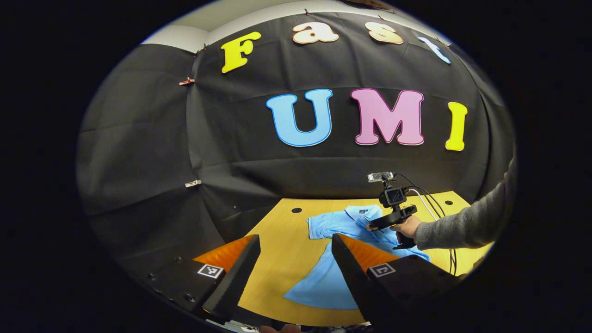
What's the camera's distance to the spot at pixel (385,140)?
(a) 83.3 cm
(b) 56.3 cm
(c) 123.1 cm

b

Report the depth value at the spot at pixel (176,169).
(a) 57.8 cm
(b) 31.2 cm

a

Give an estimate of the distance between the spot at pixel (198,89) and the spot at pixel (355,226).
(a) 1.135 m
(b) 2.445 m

a

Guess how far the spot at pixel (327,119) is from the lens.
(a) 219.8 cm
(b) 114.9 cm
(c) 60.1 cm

c

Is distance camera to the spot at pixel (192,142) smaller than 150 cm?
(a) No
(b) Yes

b

